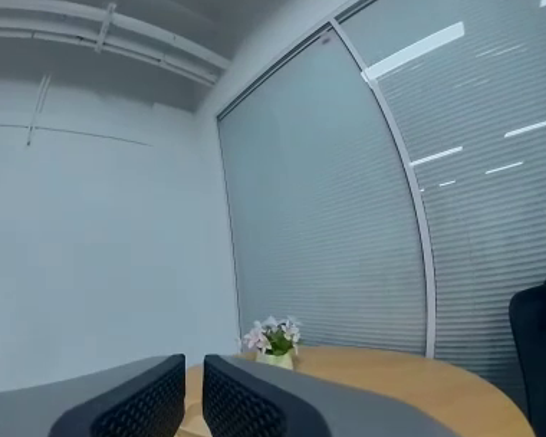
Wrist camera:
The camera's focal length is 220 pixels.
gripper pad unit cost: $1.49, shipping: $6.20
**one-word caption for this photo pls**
Office

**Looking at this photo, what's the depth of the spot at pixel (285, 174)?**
~50 inches

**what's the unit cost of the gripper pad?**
The gripper pad costs $1.49 per unit.

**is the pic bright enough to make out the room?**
Yes, the room is lit well enough to make out clearly.

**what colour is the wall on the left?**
The wall on the left is white with a slightly bluish tint.

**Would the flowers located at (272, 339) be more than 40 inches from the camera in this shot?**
no

